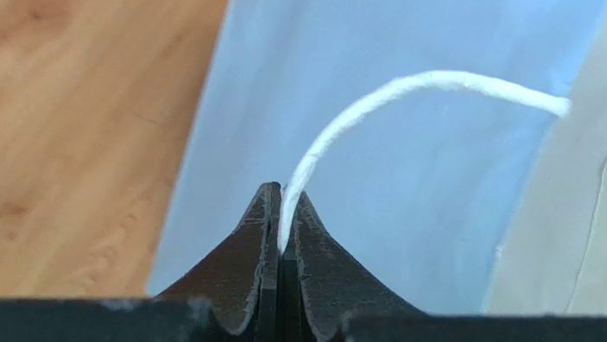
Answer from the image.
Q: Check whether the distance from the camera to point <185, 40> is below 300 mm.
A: Nope.
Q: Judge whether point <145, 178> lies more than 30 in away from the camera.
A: Nope.
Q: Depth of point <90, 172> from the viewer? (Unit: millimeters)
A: Around 439 mm.
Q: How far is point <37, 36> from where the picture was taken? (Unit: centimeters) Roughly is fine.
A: Around 44 cm.
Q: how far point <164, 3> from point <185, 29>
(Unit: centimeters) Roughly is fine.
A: Around 3 cm.
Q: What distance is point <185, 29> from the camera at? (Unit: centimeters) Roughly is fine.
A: Around 44 cm.
